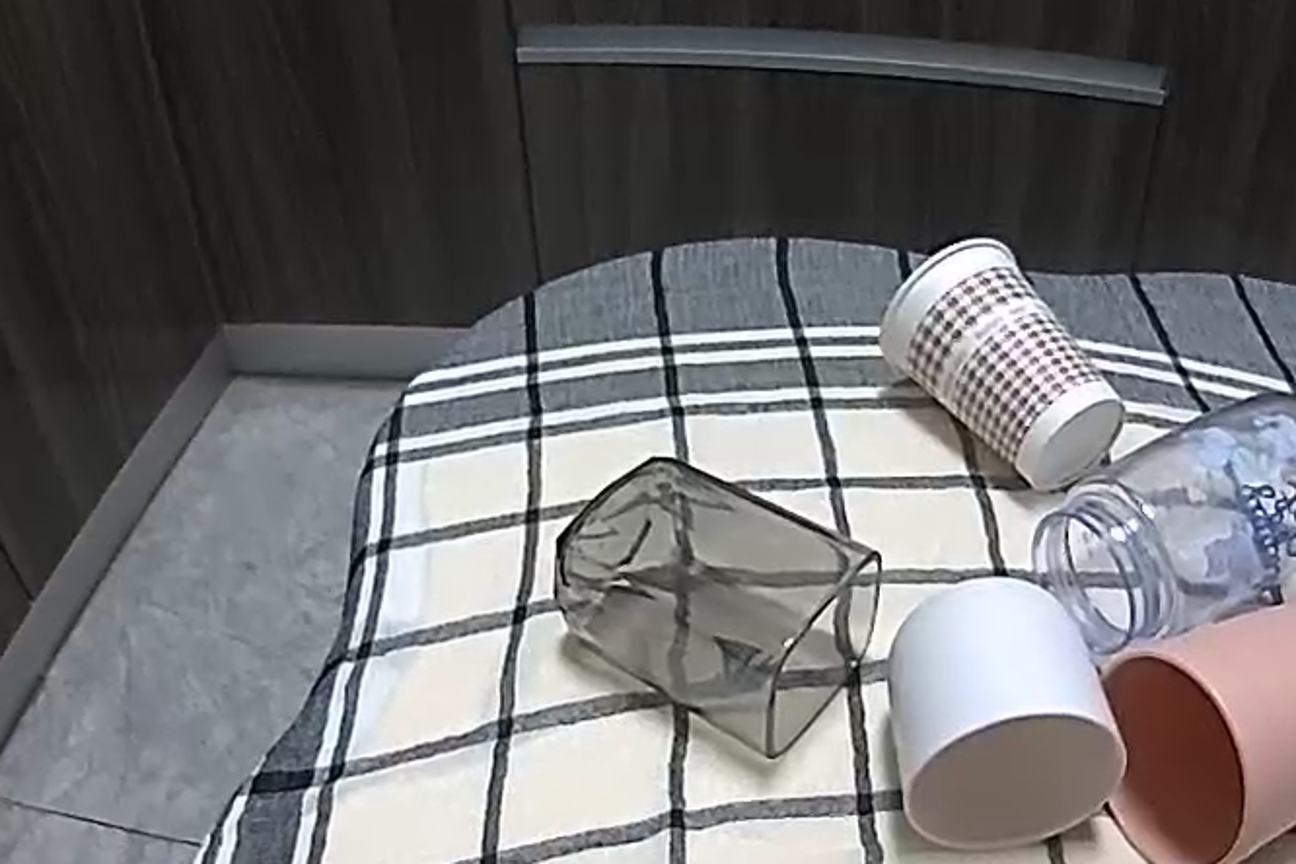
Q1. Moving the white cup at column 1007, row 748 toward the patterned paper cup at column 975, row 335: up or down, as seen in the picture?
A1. Up

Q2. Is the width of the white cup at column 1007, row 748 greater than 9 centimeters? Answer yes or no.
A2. No

